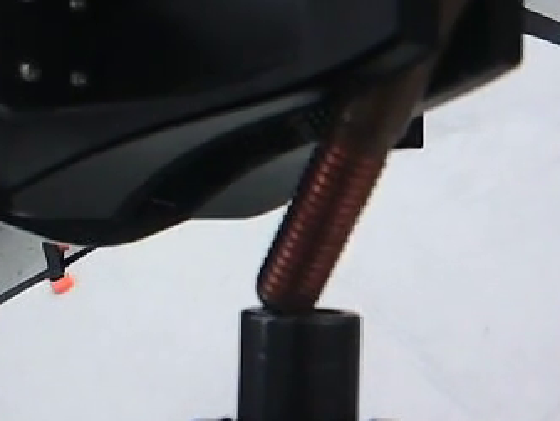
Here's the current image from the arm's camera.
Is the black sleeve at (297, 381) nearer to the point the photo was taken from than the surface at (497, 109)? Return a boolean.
true

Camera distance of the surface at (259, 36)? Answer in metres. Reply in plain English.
The depth is 0.097 m.

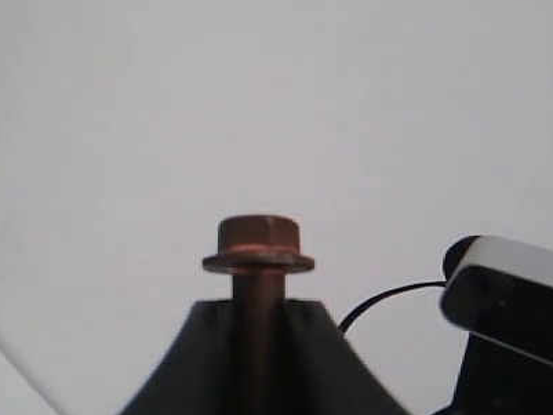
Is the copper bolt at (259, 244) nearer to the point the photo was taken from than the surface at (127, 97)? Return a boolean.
true

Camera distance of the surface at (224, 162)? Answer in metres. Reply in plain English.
The depth is 0.725 m.

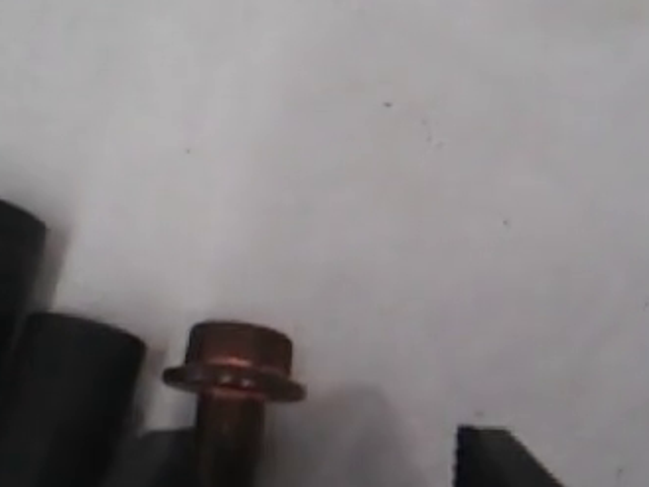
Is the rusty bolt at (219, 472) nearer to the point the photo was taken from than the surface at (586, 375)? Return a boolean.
true

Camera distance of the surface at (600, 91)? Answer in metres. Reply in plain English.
The depth is 0.175 m.

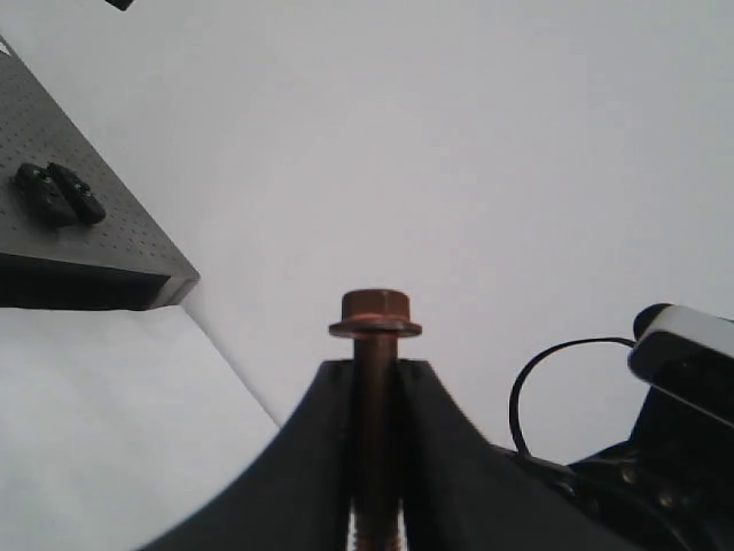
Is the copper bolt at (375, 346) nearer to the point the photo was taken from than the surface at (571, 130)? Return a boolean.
true

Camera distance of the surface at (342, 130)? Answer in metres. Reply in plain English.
The depth is 0.767 m.

